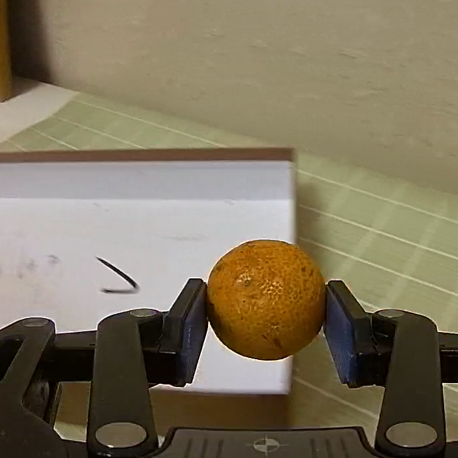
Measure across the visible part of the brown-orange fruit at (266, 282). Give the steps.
True size ≈ 3.1 cm
Edges: (266, 240), (266, 359)
Size in pixels = 359 - 240 = 119 px
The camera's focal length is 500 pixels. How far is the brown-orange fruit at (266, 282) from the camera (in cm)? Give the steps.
Distance from the camera = focal length * true size / size in pixels = 500 * 3.1 / 119 = 13.0 cm
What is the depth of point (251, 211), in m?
0.375
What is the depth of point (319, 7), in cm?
40.3
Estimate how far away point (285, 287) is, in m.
0.120
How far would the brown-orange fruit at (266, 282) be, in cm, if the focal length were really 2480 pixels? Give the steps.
Distance from the camera = focal length * true size / size in pixels = 2480 * 3.1 / 119 = 64.6 cm
